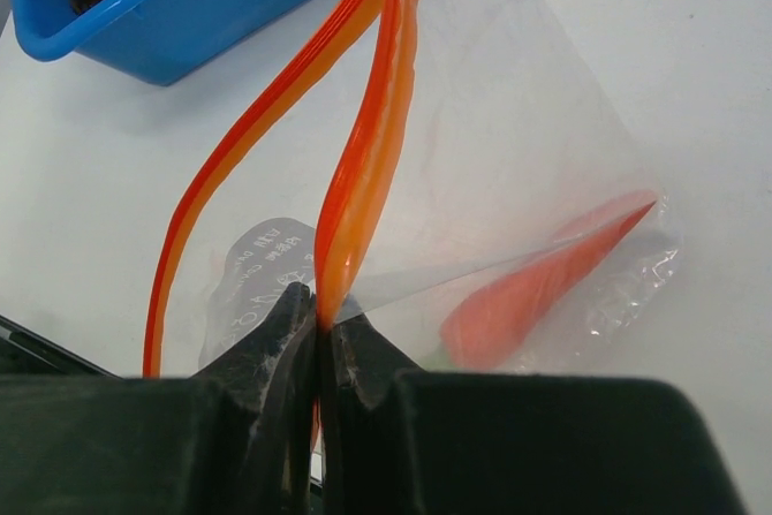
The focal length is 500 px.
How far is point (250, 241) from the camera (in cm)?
41.3
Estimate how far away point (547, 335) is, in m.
0.323
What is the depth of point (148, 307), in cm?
43.8
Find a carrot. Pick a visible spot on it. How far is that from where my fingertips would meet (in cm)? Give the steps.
Where the fingertips would meet: pixel (318, 297), depth ≈ 14.9 cm
Carrot: pixel (484, 330), depth ≈ 33.5 cm
Ahead = object depth - fingertip depth = 33.5 - 14.9 = 18.6 cm
Right of the fingertips ≈ 10.9 cm
Down from the fingertips ≈ 4.5 cm
Total distance = √(ahead² + right² + down²) = √(18.6² + 10.9² + 4.5²) = 22.0 cm
